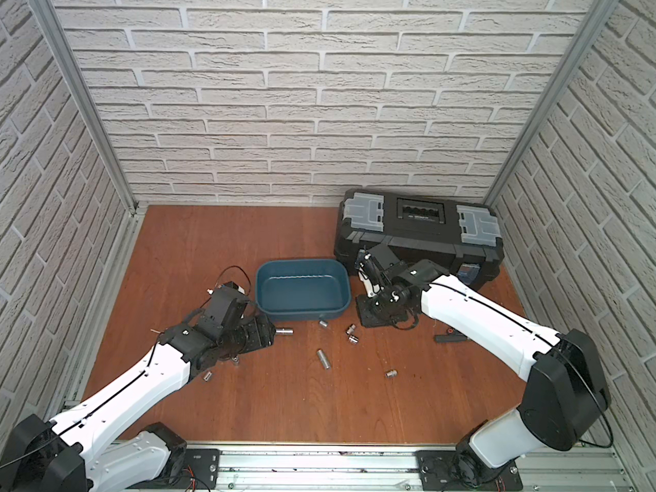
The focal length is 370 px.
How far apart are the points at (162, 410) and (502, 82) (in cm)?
114.2
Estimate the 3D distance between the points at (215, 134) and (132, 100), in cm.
22.9
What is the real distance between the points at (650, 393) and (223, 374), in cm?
85.4
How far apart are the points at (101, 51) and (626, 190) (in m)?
1.187
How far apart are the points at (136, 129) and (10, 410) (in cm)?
73.3
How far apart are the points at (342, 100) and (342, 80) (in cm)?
5.2
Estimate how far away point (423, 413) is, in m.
0.833
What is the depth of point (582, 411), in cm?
45.3
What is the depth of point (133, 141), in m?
1.082
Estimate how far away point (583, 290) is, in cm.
85.3
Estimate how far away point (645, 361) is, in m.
0.704
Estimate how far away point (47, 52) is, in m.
0.841
